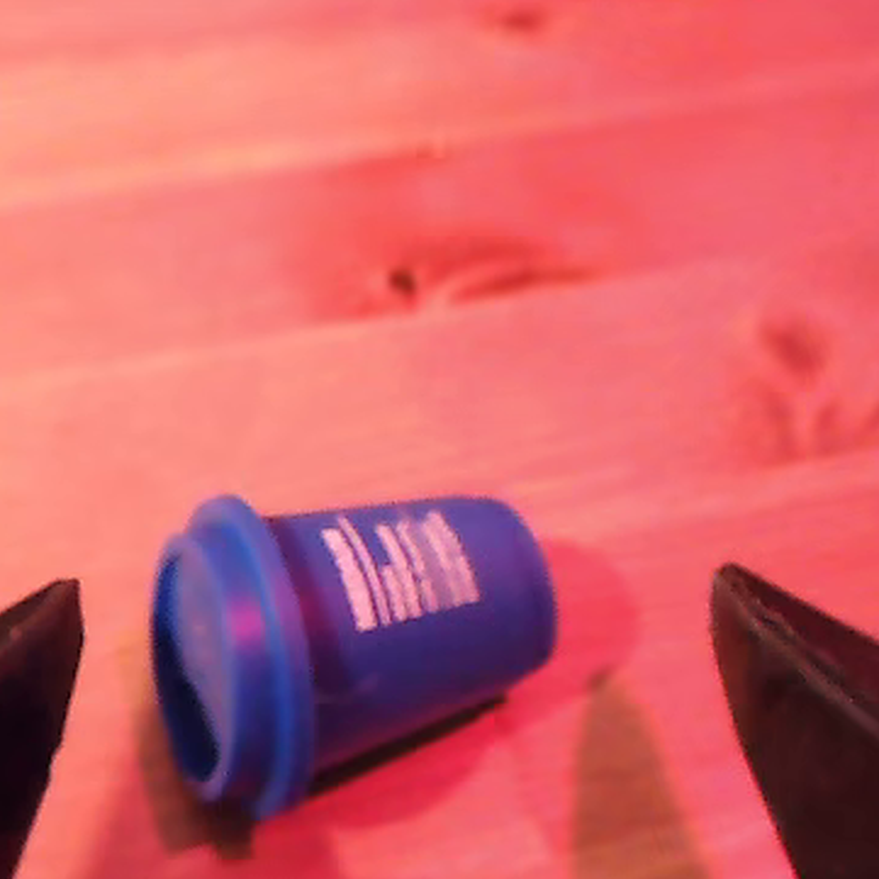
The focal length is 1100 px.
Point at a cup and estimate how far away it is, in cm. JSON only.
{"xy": [320, 634], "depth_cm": 11.9}
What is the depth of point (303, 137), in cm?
22.9
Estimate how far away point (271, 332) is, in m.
0.191
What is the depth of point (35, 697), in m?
0.114
